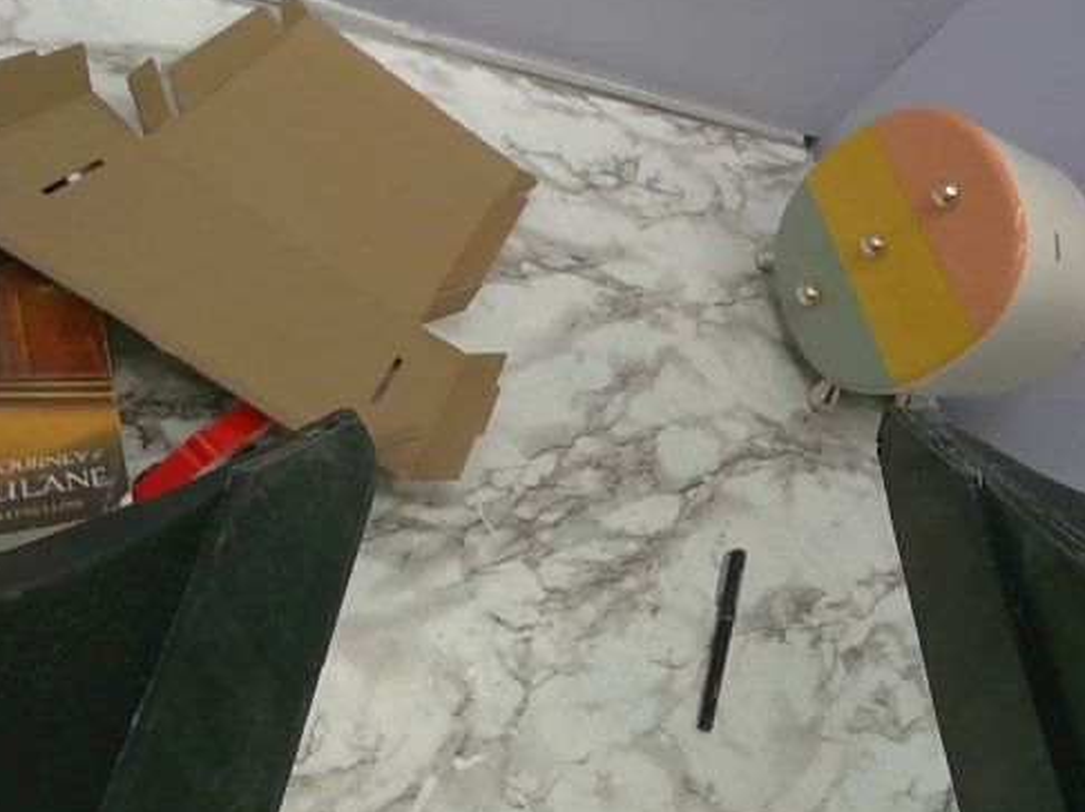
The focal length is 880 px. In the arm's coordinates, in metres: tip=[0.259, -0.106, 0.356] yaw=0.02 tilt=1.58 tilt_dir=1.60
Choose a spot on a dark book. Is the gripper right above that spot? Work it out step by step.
Dark book: at (32, 418)
Spot straight below the gripper: (148, 801)
Gap right in the image: about -0.102 m
Gap up in the image: about 0.137 m
Image right, in the arm's axes = (cos(yaw), sin(yaw)) = (cos(0.02), sin(0.02)) = (1.000, 0.020)
Image up, in the arm's axes = (-sin(yaw), cos(yaw)) = (-0.020, 1.000)
Move = gap right * image right + gap up * image up = -0.102 * (1.000, 0.020) + 0.137 * (-0.020, 1.000) = (-0.105, 0.135) m
New position = tip + move = (0.259, -0.106) + (-0.105, 0.135) = (0.154, 0.029) m
Length of the move = sqrt((-0.105)^2 + 0.135^2) = 0.171 m
Lined up (within 0.02 m)? 0.171 >= 0.02, so no
